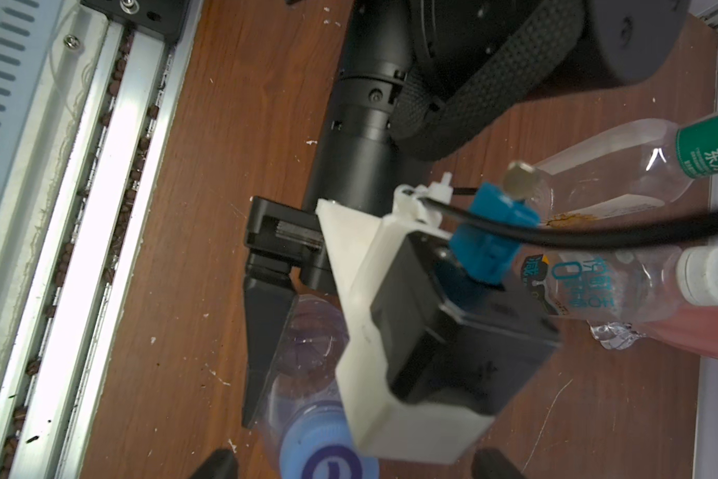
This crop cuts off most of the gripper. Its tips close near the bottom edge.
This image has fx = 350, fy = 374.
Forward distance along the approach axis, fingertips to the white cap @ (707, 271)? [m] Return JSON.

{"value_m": 0.169}

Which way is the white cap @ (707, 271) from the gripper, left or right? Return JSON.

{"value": "right"}

